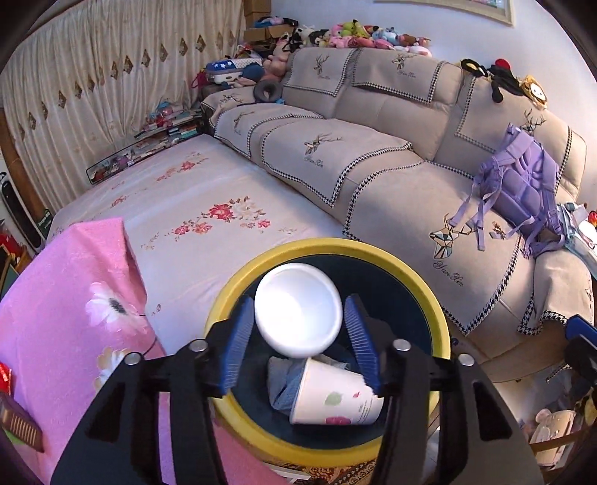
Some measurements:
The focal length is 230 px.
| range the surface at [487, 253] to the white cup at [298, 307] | 0.600 metres |
